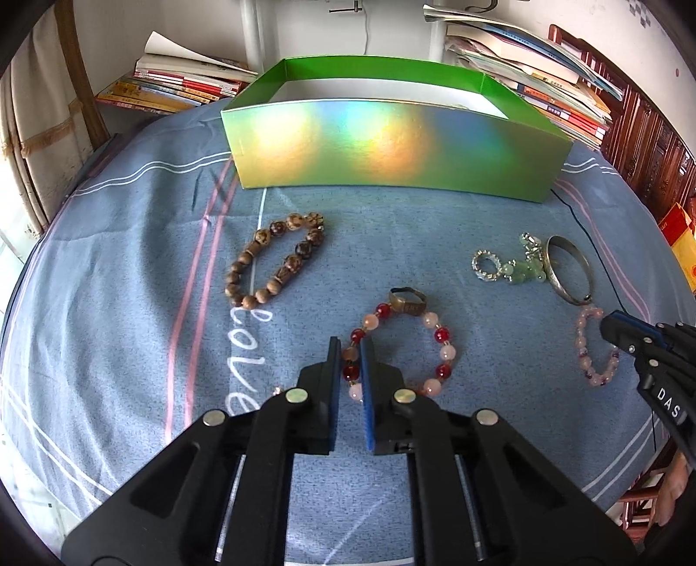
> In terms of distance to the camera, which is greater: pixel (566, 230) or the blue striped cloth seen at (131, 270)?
Pixel (566, 230)
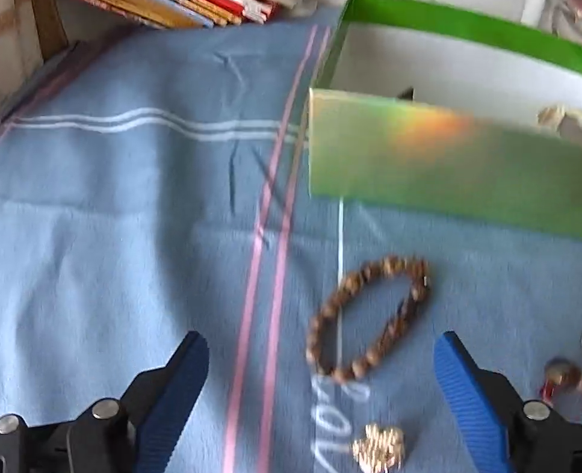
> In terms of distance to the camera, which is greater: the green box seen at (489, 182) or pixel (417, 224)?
Pixel (417, 224)
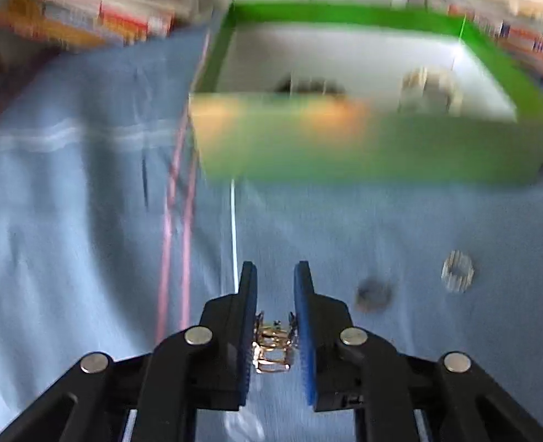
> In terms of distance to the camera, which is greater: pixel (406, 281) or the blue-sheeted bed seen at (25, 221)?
The blue-sheeted bed seen at (25, 221)
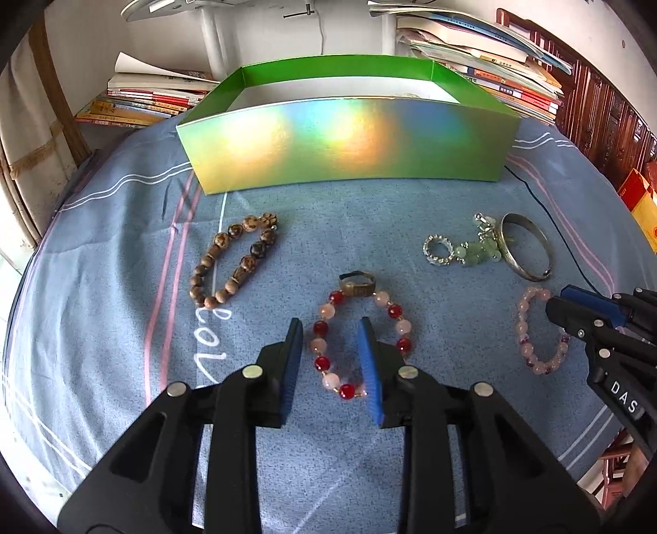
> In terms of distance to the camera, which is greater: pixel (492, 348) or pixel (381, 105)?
Pixel (381, 105)
